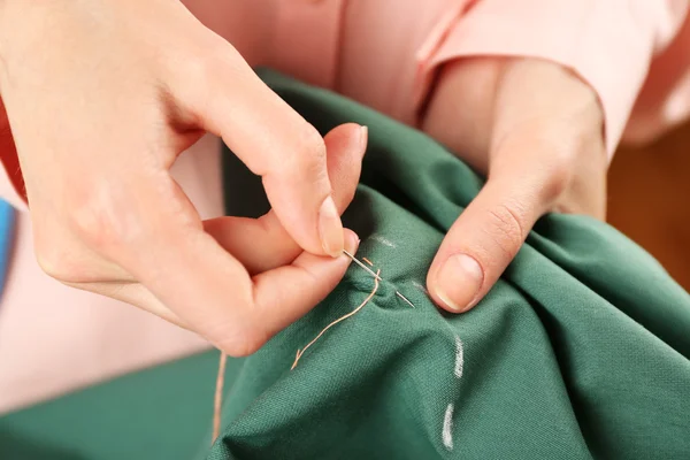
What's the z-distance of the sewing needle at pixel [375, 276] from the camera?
0.236 meters

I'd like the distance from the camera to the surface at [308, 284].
0.224 meters

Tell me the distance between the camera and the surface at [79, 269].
0.222 meters

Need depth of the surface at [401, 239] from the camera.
0.250 meters

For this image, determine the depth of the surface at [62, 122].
0.206 meters

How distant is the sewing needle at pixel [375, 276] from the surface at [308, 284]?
0.023 meters

